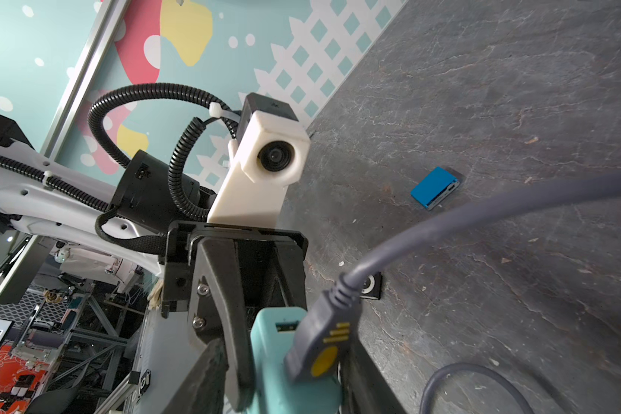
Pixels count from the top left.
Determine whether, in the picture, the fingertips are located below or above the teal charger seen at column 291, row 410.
Above.
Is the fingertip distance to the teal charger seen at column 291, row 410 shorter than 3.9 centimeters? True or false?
True.
